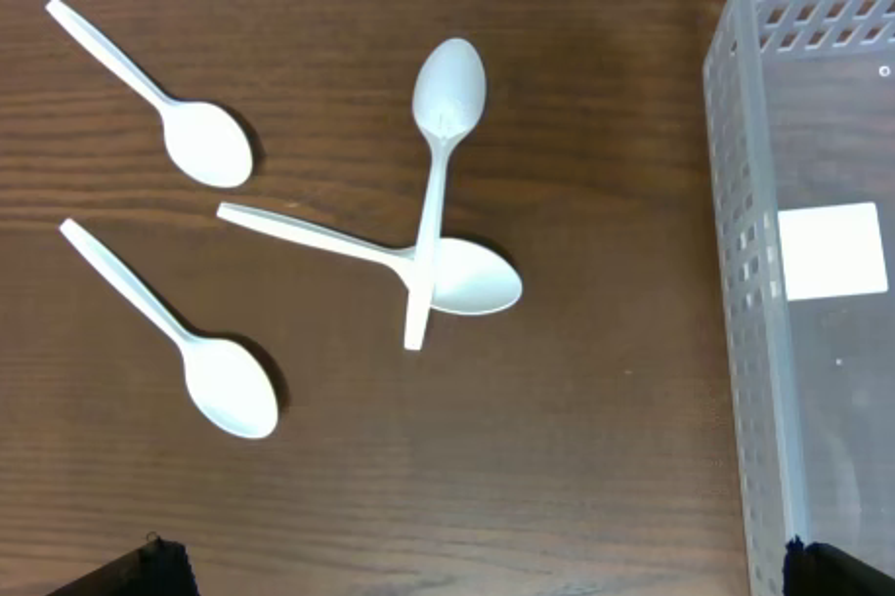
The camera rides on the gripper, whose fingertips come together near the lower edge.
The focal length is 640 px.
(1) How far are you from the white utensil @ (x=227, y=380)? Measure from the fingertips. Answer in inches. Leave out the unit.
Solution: 10.2
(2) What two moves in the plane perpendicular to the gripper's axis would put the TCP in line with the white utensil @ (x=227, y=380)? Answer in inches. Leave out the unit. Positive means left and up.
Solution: [5.0, -3.2]
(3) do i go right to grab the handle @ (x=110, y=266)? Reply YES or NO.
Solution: NO
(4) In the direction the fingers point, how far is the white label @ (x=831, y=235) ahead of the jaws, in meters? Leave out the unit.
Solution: 0.236
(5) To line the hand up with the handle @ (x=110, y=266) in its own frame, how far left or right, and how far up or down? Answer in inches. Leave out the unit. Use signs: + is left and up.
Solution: [7.8, -1.4]
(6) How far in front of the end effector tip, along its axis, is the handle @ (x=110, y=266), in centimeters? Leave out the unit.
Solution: 25.1
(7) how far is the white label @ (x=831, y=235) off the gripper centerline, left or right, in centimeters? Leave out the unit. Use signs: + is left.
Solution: -17.4
